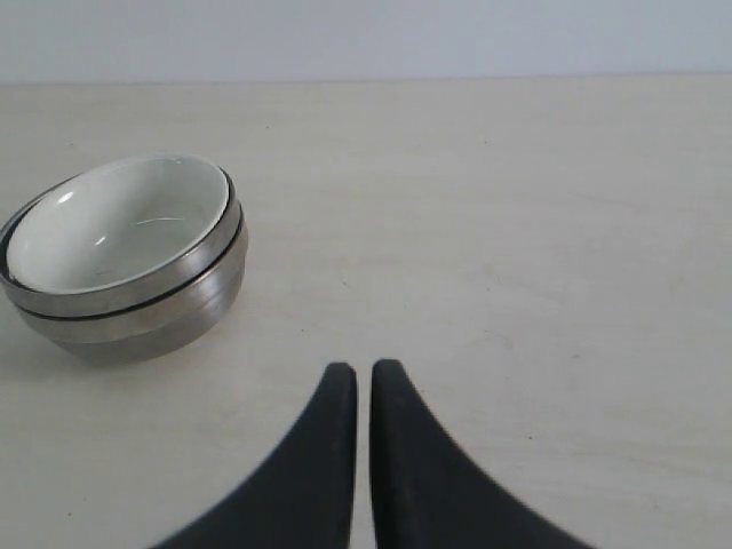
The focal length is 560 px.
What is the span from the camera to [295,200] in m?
0.477

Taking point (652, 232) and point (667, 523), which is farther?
point (652, 232)

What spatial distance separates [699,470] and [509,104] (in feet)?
1.334

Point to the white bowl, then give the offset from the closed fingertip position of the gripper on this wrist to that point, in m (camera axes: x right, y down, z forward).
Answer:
(120, 223), offset (-0.163, -0.051, 0.260)

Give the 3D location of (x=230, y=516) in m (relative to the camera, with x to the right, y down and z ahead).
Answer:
(-0.015, 0.030, 0.065)

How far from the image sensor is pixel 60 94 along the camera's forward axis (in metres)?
0.714

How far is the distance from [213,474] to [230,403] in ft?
0.139

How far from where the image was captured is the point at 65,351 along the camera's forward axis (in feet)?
1.187

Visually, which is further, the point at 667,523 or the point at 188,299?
the point at 188,299

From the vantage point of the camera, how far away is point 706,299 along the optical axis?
1.146 feet

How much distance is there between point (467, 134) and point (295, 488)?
502 mm

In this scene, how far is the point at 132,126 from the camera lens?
622mm

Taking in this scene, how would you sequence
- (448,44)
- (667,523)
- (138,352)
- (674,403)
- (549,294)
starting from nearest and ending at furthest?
1. (667,523)
2. (674,403)
3. (138,352)
4. (549,294)
5. (448,44)

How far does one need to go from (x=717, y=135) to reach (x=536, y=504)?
0.396 m

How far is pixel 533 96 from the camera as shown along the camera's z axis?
59.3 cm

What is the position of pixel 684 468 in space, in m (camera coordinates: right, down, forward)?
(0.151, 0.102, 0.267)

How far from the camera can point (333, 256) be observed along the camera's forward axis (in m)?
0.414

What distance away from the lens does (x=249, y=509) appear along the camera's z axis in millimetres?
66
